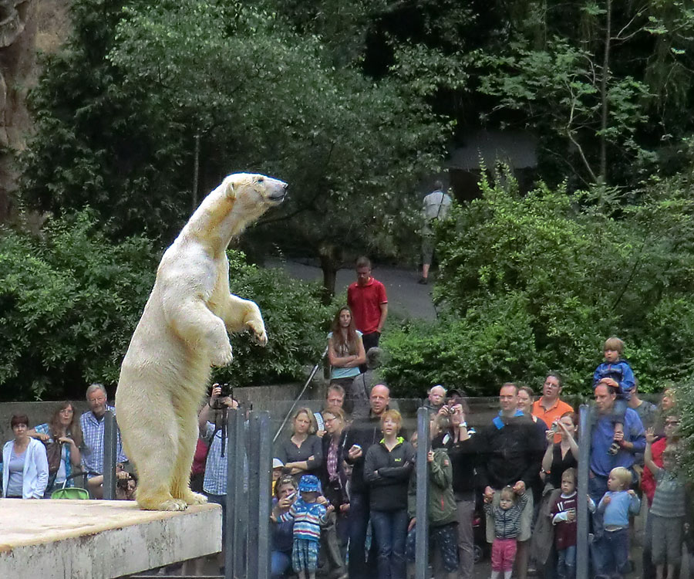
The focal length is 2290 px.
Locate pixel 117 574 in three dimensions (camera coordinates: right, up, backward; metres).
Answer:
(-0.97, -1.21, -9.73)

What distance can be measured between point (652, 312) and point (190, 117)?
7.58 metres

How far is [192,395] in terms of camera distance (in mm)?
11508

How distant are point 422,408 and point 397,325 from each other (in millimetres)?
13194

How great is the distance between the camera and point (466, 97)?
128 feet

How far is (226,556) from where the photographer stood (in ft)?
55.4

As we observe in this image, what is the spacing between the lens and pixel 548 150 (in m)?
37.7

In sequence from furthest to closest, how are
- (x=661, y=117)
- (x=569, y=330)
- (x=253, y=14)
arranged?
(x=661, y=117) → (x=253, y=14) → (x=569, y=330)

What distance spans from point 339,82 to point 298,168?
1.64 m

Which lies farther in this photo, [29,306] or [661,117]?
[661,117]

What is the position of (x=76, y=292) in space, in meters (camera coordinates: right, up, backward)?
(-3.12, -0.03, -26.44)

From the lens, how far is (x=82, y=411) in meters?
18.9

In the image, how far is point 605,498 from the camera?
1620 centimetres

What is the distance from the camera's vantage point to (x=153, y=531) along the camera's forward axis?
1023 cm

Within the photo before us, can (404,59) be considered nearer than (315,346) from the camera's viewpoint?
No

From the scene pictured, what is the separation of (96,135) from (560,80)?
7.87 metres

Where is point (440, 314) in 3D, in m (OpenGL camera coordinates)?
(1.14, -0.31, -27.94)

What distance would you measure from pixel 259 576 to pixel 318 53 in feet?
50.4

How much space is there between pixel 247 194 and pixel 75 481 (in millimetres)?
7204

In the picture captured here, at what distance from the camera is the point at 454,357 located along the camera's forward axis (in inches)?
974

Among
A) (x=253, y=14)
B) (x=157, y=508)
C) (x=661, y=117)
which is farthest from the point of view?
(x=661, y=117)

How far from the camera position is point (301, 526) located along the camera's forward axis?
16.6m

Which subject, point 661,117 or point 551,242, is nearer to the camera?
point 551,242
